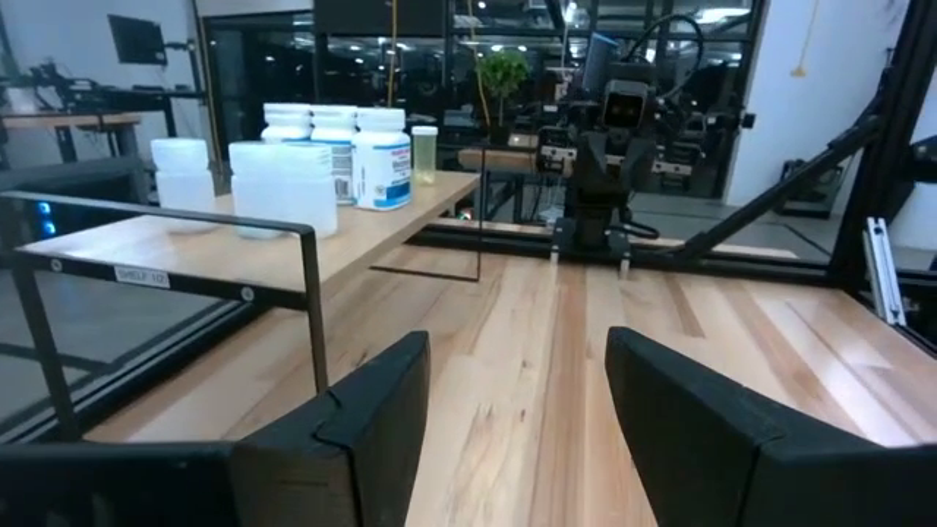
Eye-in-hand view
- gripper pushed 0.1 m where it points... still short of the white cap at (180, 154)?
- yes
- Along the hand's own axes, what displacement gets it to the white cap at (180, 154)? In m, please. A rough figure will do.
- left by 0.20 m, up by 0.02 m, forward by 0.22 m
